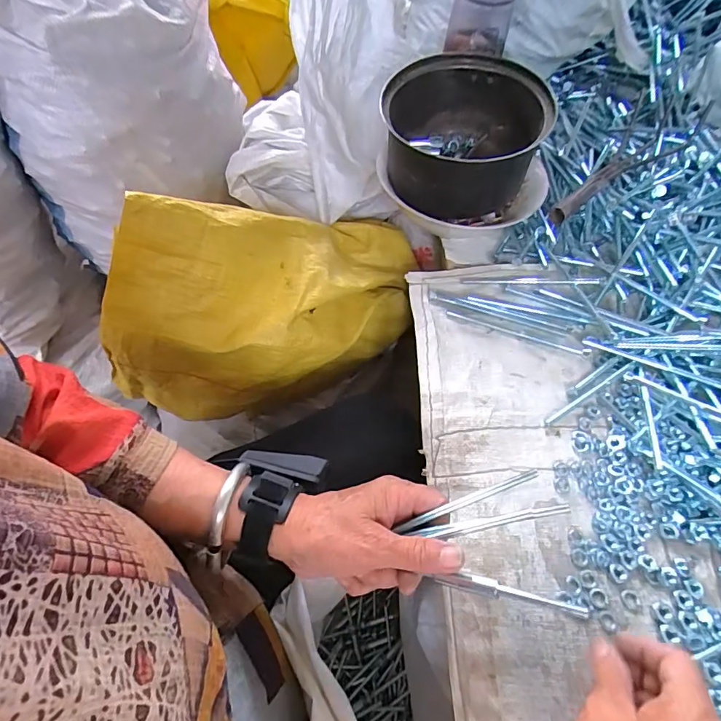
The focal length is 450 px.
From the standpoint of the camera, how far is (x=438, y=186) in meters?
0.465

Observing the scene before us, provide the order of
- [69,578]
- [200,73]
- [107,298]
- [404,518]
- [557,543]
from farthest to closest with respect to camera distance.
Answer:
[200,73] → [107,298] → [557,543] → [404,518] → [69,578]

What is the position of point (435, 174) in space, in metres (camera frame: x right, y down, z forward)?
(0.075, -0.184, 0.448)

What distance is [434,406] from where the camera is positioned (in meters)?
0.409

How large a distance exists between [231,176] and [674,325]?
531 mm

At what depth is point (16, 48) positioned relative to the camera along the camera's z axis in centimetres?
41.5

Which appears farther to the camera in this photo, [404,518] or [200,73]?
[200,73]

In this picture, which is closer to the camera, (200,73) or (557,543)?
(557,543)

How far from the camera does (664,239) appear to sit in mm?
526

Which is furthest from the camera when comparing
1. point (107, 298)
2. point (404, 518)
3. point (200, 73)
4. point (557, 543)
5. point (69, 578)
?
point (200, 73)

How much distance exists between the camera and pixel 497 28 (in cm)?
56.3

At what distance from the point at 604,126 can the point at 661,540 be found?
1.917ft

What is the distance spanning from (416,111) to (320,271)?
23.3 centimetres

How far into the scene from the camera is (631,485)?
390 mm

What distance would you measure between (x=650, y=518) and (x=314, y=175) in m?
0.515

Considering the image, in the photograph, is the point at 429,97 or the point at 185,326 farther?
the point at 429,97

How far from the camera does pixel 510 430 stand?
1.329ft

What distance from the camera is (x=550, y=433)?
41.2cm

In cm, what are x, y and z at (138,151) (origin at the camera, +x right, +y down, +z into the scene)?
(-24.0, -22.6, 48.7)

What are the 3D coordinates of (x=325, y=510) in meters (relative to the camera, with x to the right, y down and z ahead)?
(-0.024, 0.103, 0.310)

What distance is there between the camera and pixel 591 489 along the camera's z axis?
0.392 metres

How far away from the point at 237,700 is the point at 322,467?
0.160 meters

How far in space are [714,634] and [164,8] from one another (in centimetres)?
73.0
